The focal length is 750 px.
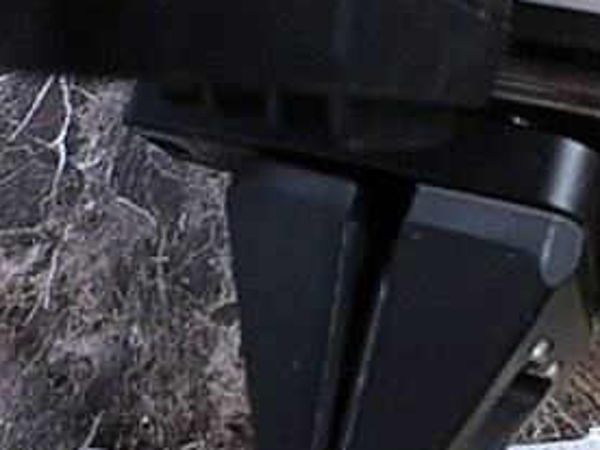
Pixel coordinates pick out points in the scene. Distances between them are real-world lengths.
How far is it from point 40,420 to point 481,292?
1.248 feet

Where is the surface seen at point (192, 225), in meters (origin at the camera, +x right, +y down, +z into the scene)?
(-0.070, 0.000, 0.483)

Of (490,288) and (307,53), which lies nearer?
(307,53)

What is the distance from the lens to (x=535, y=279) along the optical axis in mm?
80

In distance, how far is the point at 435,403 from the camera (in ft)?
0.283

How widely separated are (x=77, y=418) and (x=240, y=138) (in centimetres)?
34.8

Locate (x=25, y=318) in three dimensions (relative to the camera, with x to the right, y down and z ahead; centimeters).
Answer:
(-17.6, 5.8, 45.3)

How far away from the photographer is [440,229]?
0.084 m

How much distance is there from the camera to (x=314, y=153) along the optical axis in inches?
3.72

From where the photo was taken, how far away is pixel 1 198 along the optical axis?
52.3cm

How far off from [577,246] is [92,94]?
0.550 m

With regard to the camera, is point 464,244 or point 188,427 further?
point 188,427

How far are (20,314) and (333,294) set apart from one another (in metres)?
0.410

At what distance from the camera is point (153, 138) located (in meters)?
0.116

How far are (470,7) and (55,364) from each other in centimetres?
42.5

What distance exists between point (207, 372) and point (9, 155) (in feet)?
0.863

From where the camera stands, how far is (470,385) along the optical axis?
8.4 centimetres

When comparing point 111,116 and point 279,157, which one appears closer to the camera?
point 279,157

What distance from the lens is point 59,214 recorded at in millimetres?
505

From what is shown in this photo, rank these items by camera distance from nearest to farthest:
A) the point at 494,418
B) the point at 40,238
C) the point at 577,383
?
the point at 494,418
the point at 577,383
the point at 40,238

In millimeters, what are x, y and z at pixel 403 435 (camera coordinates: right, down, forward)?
(13, 26, 89)

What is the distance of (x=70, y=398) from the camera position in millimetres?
413

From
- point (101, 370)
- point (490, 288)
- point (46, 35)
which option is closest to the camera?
point (46, 35)
